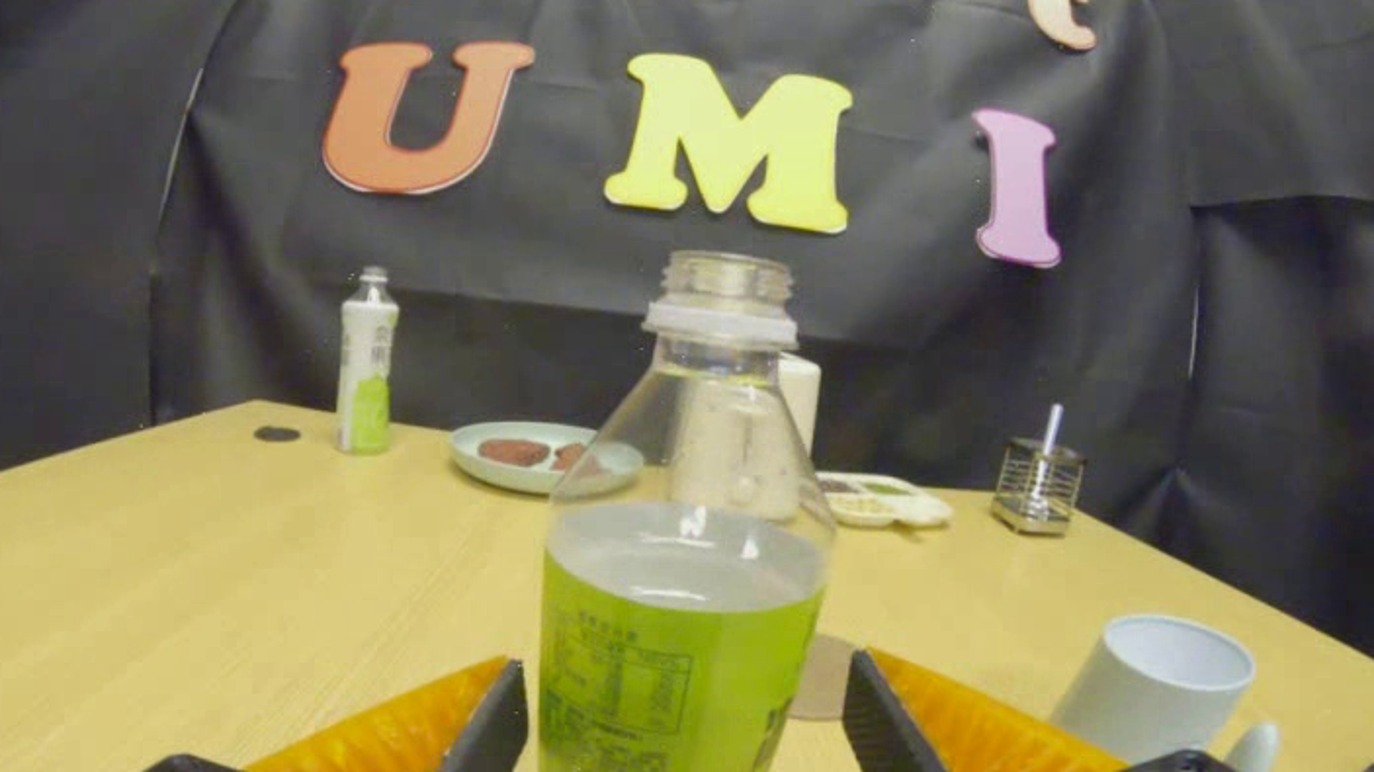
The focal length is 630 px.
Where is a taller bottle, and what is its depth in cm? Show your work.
Pixel: (688, 540)
Opposite edges: (544, 571), (820, 600)
Size in pixels = sqrt((820 - 544)^2 + (600 - 571)^2) = 278 px
Real size: about 5.3 cm
Distance = focal length * real size / size in pixels = 630 * 5.3 / 278 = 12.0 cm
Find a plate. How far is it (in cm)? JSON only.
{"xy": [524, 477], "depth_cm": 54.8}
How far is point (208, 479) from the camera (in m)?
0.422
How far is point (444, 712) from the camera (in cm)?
11.2
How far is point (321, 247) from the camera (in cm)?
74.8
